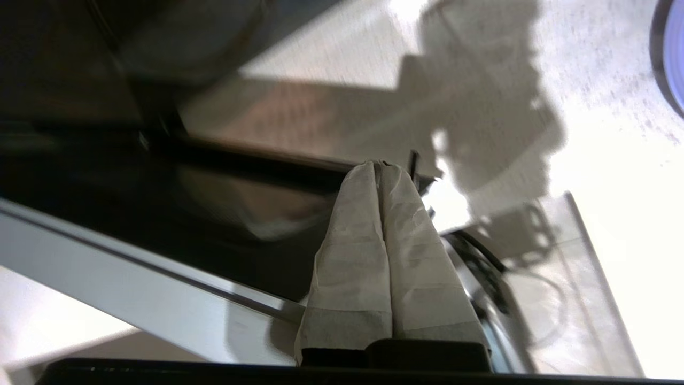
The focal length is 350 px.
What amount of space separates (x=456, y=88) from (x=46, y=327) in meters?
0.866

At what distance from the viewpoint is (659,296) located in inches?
11.86

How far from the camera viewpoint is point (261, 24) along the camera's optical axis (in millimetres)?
361

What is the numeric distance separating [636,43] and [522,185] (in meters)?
0.139

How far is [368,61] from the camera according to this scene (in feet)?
1.154

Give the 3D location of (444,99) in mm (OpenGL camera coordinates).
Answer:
(98, 92, -332)

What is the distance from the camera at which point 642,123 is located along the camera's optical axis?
0.277 metres

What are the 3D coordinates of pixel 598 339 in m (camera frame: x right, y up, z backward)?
(0.256, -0.145, -0.339)

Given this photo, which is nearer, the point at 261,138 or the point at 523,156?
the point at 523,156

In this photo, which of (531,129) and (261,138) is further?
(261,138)

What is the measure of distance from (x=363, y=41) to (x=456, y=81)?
4.03 inches

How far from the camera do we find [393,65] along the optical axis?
34.4 cm

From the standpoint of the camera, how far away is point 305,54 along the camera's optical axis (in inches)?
14.76

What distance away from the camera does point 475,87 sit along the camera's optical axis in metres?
0.320

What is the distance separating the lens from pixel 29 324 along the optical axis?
70.2 cm

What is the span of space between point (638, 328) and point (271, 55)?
0.460 meters

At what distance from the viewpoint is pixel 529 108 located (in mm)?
307

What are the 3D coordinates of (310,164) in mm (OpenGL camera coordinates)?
(-37, 34, -389)

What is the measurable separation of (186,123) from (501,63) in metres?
0.380

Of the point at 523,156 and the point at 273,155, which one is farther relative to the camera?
the point at 273,155

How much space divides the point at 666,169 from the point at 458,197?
6.52 inches
